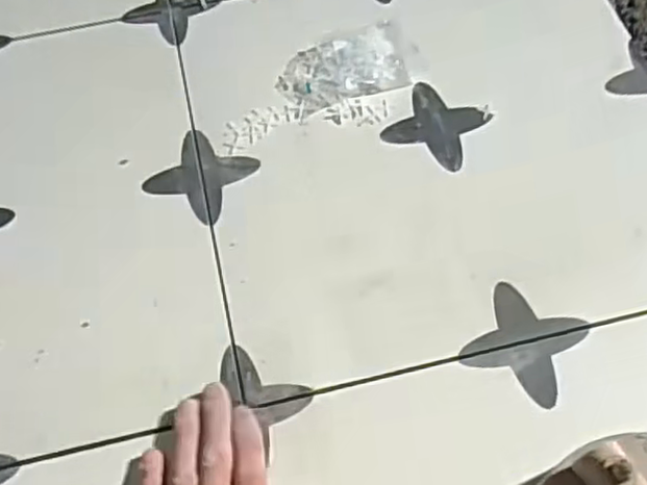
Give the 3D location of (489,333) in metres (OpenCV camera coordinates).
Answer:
(0.118, 0.065, 0.511)

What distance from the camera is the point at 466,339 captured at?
1.672 ft

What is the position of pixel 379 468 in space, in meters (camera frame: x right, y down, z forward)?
(0.036, 0.146, 0.462)

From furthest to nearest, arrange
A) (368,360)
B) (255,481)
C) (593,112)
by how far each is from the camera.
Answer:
1. (593,112)
2. (368,360)
3. (255,481)

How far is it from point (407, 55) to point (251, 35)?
14.6 centimetres

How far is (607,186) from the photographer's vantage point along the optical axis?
55.6cm

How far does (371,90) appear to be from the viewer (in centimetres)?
62.4

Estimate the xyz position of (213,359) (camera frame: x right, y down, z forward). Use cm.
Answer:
(-7.8, 8.3, 50.9)

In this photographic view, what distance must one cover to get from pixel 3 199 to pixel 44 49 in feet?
0.560

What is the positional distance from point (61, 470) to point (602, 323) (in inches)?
15.13

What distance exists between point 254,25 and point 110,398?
1.204 feet

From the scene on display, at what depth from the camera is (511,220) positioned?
21.88 inches

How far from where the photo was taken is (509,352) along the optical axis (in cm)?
50.2

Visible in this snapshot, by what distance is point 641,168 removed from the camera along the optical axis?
564mm

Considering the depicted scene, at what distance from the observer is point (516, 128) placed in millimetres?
595

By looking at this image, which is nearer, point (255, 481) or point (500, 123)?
point (255, 481)

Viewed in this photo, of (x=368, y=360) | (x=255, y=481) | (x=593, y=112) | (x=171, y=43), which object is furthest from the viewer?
(x=171, y=43)

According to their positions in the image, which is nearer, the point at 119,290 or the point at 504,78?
the point at 119,290

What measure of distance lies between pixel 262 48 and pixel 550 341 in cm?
36.3

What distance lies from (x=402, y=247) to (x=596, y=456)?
0.698 feet

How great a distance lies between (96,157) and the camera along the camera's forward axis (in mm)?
600

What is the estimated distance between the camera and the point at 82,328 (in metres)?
0.523
